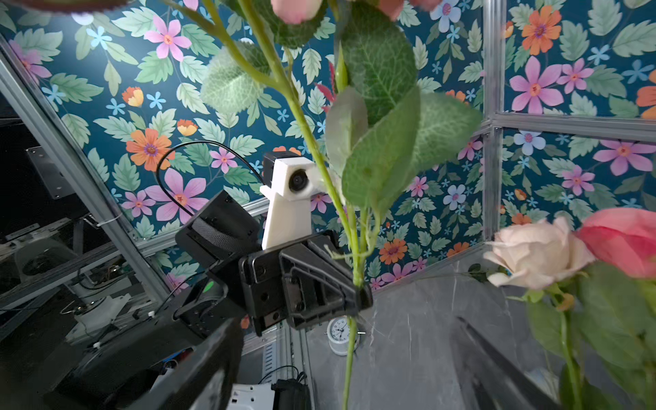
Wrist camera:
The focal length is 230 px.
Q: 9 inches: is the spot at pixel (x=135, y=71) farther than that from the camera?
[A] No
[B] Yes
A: B
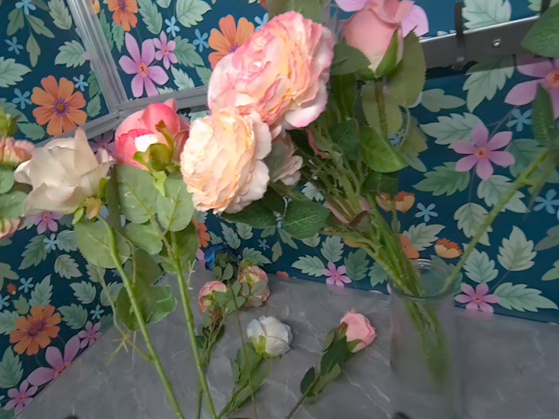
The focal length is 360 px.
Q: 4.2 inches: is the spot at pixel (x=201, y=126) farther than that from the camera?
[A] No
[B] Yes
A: B
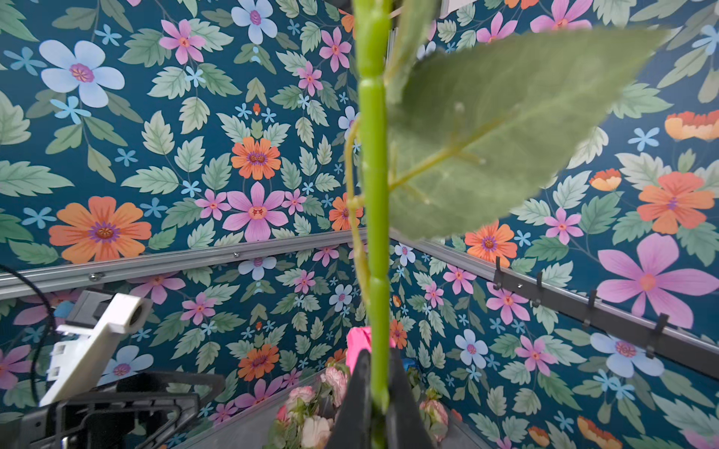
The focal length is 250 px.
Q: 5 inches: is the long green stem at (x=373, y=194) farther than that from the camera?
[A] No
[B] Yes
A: A
